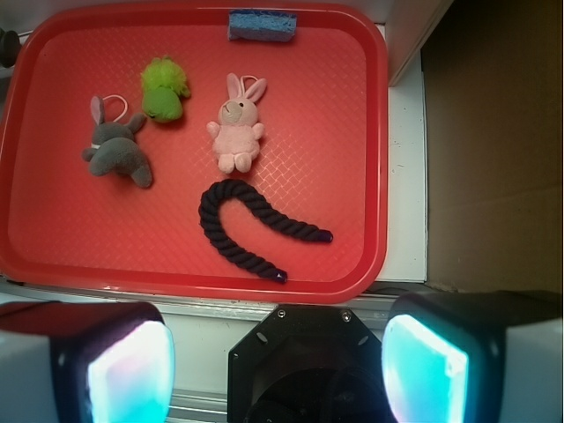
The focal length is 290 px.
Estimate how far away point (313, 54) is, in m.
0.302
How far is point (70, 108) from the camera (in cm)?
30.5
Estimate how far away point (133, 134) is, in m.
0.291
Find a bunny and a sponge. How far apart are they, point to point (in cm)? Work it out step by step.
Bunny: pixel (237, 134), depth: about 26.4 cm
Sponge: pixel (263, 25), depth: about 28.5 cm
Gap in the image plane: about 12.1 cm
Depth gap = 28.5 - 26.4 = 2.1 cm
Straight-line distance = sqrt(gap in the image plane^2 + depth gap^2) = sqrt(12.1^2 + 2.1^2) = 12.3 cm
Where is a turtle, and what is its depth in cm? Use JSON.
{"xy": [164, 90], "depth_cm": 26.9}
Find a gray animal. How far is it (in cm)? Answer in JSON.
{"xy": [115, 147], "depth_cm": 25.4}
